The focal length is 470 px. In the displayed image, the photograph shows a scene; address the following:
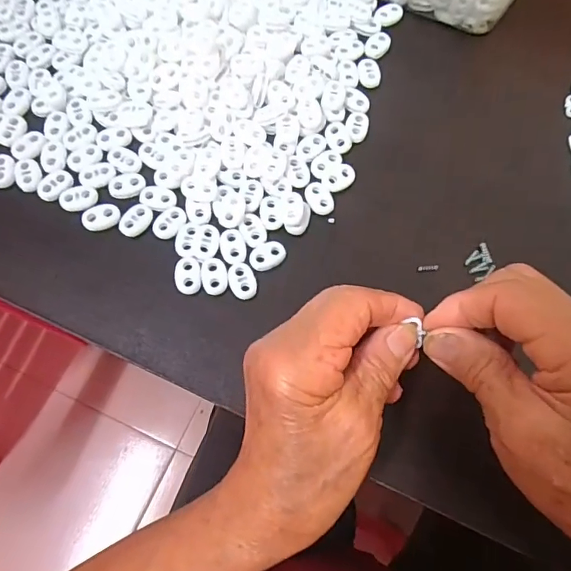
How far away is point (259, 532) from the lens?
0.19m

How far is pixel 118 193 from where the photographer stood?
294mm

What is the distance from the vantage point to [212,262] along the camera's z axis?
0.28 meters

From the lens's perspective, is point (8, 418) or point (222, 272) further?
point (8, 418)

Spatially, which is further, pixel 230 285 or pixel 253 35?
pixel 253 35

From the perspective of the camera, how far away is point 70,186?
0.964 ft

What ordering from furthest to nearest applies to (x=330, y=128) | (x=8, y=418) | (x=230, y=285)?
(x=8, y=418) > (x=330, y=128) > (x=230, y=285)

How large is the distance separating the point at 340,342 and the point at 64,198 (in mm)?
202

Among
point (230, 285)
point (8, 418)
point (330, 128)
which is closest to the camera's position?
point (230, 285)

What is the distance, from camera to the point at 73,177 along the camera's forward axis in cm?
29.5

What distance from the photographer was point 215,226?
0.948 ft

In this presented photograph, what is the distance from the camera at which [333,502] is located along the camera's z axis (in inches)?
7.23

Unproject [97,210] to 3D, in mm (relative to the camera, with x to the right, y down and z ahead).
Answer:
(-115, -46, 289)

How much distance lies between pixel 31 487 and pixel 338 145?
1086 mm

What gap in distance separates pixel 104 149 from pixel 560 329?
273 mm

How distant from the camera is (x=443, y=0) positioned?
337 millimetres

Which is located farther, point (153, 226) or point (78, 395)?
point (78, 395)

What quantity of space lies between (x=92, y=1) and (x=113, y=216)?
0.560ft

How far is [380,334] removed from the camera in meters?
0.21

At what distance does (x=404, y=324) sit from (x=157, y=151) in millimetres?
193

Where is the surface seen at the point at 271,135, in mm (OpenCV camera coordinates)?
(-9, -98, 308)

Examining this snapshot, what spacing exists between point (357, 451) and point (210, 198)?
177mm

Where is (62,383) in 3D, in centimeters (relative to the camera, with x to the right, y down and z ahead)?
(-47.1, 20.8, 99.8)
